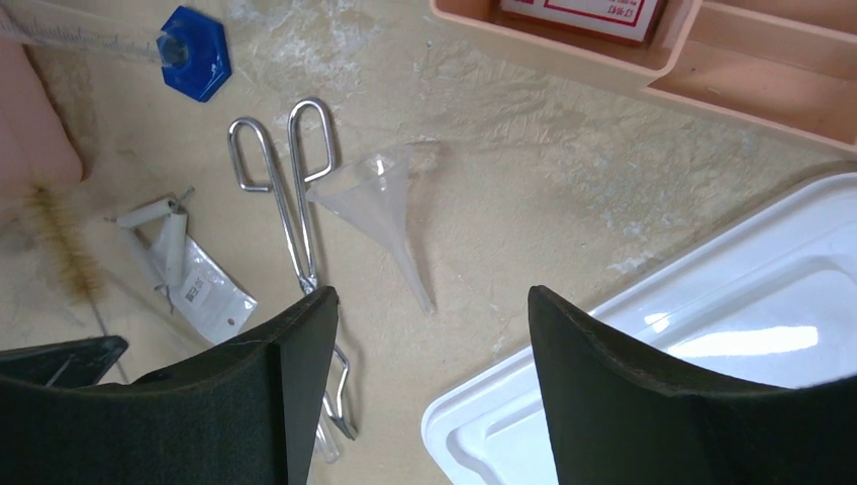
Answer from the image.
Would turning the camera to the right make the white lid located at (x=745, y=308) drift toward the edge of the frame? no
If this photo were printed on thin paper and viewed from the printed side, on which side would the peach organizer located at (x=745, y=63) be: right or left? right
